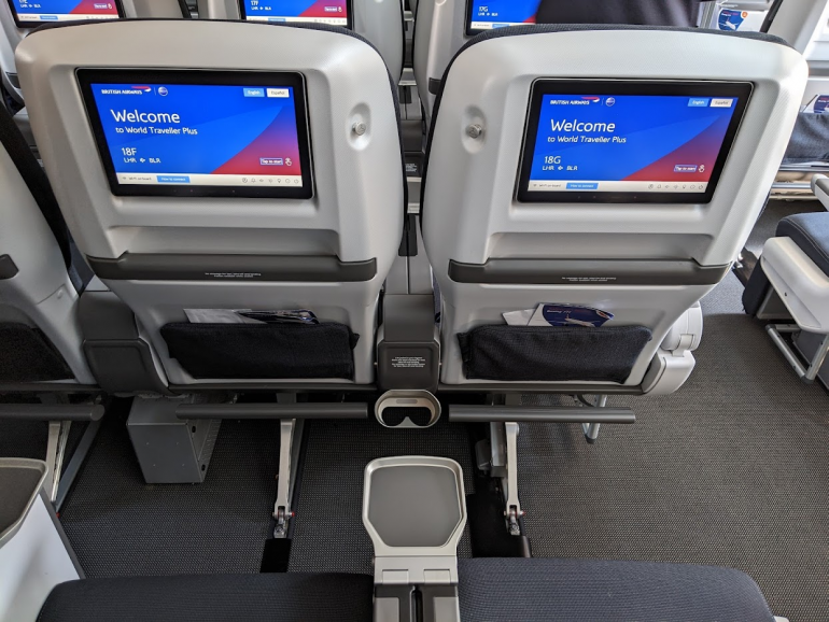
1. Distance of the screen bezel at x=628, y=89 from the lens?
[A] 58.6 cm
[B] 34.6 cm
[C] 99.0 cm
[C] 99.0 cm
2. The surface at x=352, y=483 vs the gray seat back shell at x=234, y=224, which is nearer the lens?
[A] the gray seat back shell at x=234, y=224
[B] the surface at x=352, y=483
[A] the gray seat back shell at x=234, y=224
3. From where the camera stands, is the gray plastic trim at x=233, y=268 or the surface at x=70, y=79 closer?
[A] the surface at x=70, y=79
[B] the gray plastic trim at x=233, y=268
[A] the surface at x=70, y=79
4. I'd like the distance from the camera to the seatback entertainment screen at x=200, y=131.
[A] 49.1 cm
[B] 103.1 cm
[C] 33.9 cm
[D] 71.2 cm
[B] 103.1 cm
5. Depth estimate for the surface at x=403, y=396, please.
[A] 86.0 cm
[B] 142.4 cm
[B] 142.4 cm
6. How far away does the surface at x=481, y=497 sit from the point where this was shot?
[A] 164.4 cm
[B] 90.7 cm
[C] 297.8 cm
[A] 164.4 cm
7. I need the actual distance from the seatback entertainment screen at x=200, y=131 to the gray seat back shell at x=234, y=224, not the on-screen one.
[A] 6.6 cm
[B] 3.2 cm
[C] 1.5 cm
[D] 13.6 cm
[D] 13.6 cm
